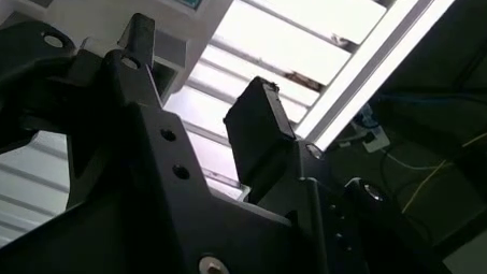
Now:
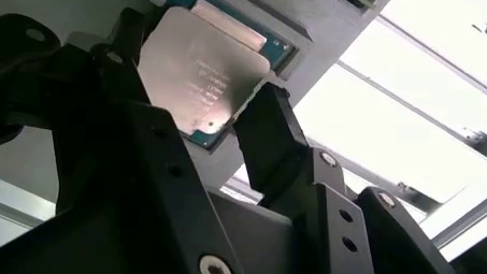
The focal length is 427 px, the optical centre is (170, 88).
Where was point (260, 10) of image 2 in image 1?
out of view
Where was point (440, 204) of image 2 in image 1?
[360, 48]
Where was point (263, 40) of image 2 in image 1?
out of view
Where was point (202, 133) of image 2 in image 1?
out of view
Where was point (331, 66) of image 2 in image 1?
out of view
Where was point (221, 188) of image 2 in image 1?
[210, 48]
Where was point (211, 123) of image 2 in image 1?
out of view
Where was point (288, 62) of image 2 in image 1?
out of view
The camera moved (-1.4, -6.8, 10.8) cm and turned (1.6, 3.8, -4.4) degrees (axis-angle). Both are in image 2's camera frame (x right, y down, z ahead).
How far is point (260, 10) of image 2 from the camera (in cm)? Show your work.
Same point in image 1: out of view, so can't triangulate
Estimated depth ≈ 14.5 cm
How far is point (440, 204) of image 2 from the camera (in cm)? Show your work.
Same point in image 1: (360, 48)
Lens distortion: small
Corrected for the turn = (360, 48) rotated by (-1.6, -3.8, 4.4) degrees = (329, 74)
Disparity in y = 74 − 204 = -130 px
Pixels from centre = 74 − 88 = -14 px
Depth = (focal length × move down − pixels from centre × move ahead) ÷ disparity = (427 × (-6.8) − (-14) × 10.8) ÷ (-130) = (-2903.6 − (-151.2)) ÷ (-130) = -2752.4 ÷ (-130) = 21.2 cm
